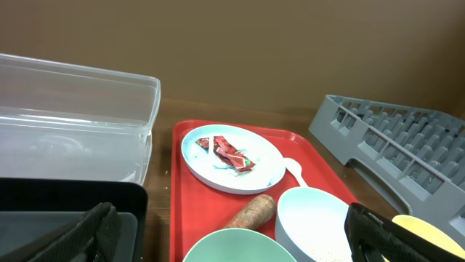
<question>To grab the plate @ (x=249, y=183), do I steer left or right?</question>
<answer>Right.</answer>
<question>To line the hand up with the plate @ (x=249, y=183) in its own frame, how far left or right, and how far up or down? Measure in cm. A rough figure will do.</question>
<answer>3 cm right / 17 cm down.</answer>
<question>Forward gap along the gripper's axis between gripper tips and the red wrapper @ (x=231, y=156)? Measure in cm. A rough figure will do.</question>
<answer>26 cm.</answer>
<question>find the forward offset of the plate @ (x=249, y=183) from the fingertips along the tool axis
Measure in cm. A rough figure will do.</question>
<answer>23 cm.</answer>
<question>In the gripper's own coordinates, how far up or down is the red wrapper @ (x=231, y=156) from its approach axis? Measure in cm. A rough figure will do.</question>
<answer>13 cm down.</answer>
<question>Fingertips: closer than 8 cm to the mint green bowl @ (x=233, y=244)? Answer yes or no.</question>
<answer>No.</answer>
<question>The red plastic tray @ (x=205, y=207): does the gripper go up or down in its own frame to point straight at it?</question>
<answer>Down.</answer>
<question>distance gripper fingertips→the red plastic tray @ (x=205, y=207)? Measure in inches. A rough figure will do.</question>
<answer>9 in.</answer>
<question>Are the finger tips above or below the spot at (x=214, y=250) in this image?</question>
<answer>Above.</answer>
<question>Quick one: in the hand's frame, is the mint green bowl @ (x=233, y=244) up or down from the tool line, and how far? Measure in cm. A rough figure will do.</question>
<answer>14 cm down.</answer>
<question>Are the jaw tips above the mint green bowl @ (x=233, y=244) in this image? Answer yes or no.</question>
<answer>Yes.</answer>
